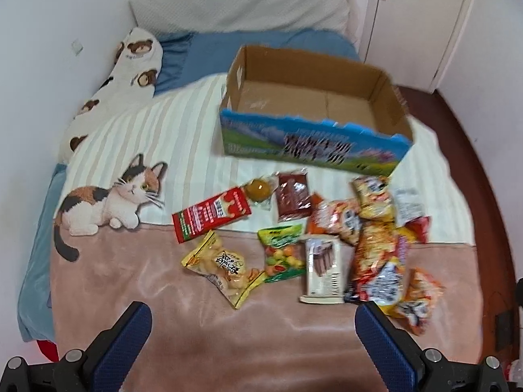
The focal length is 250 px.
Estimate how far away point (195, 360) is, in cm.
34.3
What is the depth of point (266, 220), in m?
0.423
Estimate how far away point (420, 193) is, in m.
0.431
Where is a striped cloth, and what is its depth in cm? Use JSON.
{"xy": [176, 128], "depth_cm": 47.5}
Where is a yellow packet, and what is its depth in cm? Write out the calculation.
Pixel: (223, 266)
Edges: (197, 247), (250, 291)
Apparent size = √((250 - 197)² + (291 - 247)²) = 69 px
Physical size ≈ 11.0 cm
Depth = focal length · physical size / apparent size = 250 · 11.0 / 69 = 39.9 cm
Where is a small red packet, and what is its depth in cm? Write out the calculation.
Pixel: (230, 205)
Edges: (174, 229), (247, 198)
Apparent size = √((247 - 174)² + (229 - 198)²) = 79 px
Physical size ≈ 13.8 cm
Depth = focal length · physical size / apparent size = 250 · 13.8 / 79 = 43.7 cm
